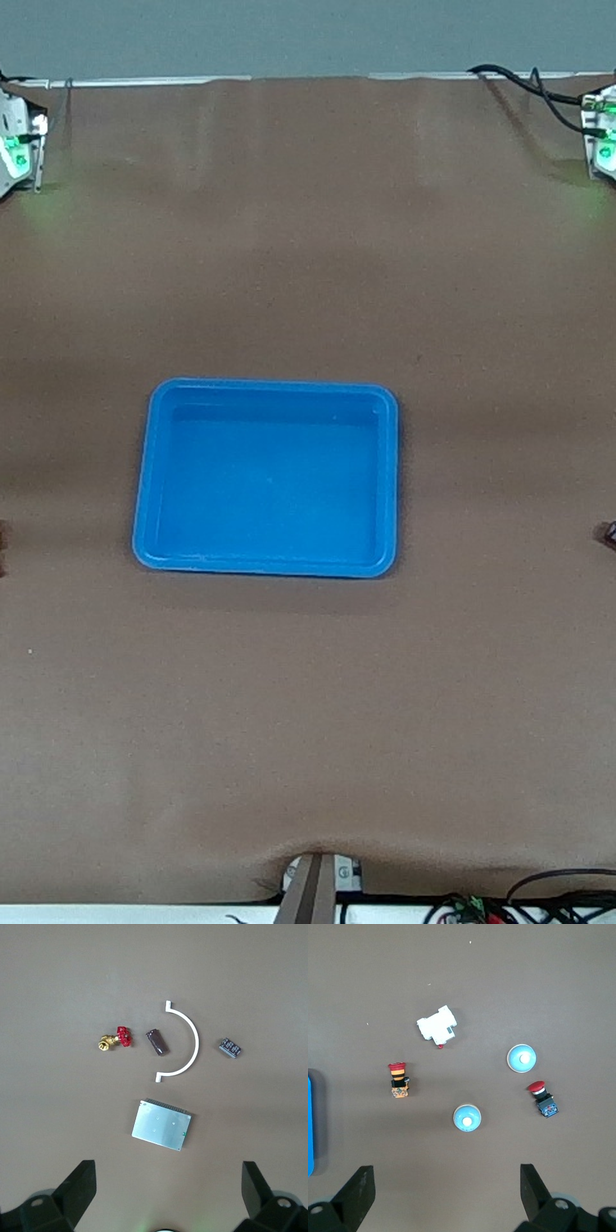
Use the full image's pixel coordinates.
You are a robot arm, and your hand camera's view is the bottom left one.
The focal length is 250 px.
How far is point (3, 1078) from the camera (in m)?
0.671
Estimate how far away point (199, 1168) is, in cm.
67.2
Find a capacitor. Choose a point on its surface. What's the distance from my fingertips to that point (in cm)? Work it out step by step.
Where the fingertips would meet: pixel (168, 1174), depth ≈ 16.4 cm
Capacitor: pixel (157, 1041), depth ≈ 60.3 cm
Forward = object depth - fingertip depth = 60.3 - 16.4 = 43.9 cm
Right of the fingertips ≈ -5.4 cm
Down from the fingertips ≈ -15.6 cm
Straight-line distance = √(forward² + right² + down²) = √(43.9² + (-5.4)² + (-15.6)²) = 46.9 cm
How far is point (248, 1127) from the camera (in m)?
0.644
